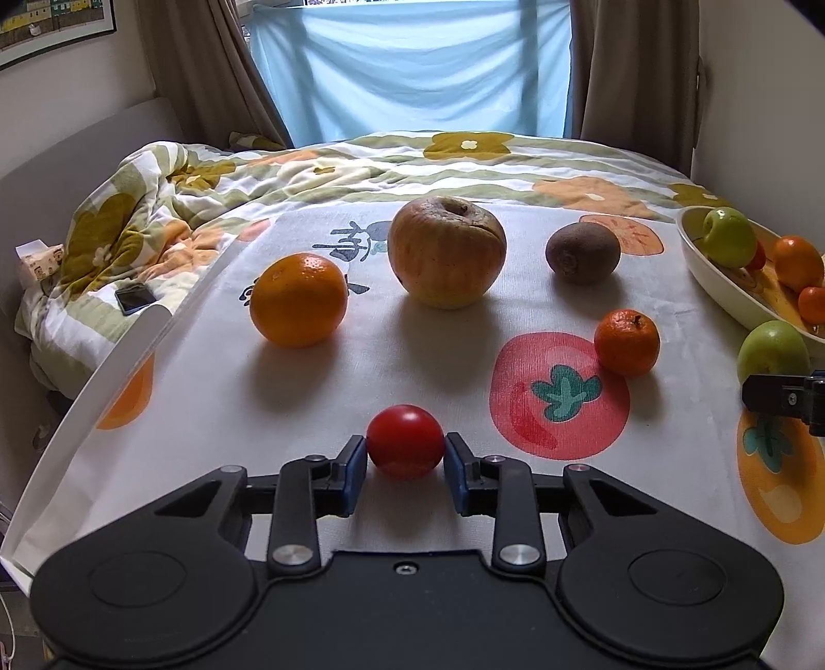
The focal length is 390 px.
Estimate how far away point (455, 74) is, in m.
1.240
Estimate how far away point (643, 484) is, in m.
0.146
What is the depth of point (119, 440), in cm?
18.0
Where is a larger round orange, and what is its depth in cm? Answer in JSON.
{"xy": [299, 296], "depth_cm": 20.6}
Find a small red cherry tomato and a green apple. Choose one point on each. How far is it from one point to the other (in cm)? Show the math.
Small red cherry tomato: pixel (405, 438), depth ≈ 14.3 cm
Green apple: pixel (720, 227), depth ≈ 23.0 cm
Offset across the image ≈ 30.2 cm
Depth offset = 23.0 − 14.3 = 8.7 cm
Distance = √(offset across the image² + depth offset²) = √(30.2² + 8.7²) = 31.4 cm
